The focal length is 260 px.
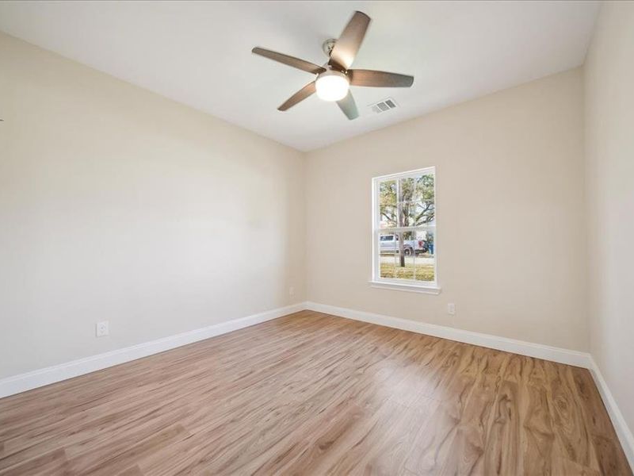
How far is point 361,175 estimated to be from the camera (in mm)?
3873

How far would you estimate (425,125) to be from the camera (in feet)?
10.6

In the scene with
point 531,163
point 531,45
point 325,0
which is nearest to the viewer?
point 325,0

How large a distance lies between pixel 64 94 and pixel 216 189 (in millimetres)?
1506

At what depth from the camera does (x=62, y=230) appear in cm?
235

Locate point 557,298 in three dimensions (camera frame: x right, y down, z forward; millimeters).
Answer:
(2258, 568, 2357)

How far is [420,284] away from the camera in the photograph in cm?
332

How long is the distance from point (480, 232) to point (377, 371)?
183 centimetres

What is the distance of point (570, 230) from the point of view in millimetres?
2299

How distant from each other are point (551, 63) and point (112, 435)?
4340 mm

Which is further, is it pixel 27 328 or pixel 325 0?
pixel 27 328

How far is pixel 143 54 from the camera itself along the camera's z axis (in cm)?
231

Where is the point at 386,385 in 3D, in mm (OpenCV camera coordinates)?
(562, 1179, 2073)

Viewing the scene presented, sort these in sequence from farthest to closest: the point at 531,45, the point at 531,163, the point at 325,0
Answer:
the point at 531,163 → the point at 531,45 → the point at 325,0

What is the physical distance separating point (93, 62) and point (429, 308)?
4206mm

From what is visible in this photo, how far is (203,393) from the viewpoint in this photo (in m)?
2.07

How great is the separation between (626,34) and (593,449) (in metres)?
2.22

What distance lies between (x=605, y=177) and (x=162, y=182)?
3.83 meters

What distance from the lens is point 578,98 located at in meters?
2.28

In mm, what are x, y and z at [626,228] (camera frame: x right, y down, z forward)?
(1684, -53, 1350)

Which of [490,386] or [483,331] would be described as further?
[483,331]

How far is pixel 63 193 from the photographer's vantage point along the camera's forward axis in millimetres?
2362

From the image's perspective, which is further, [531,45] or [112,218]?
[112,218]
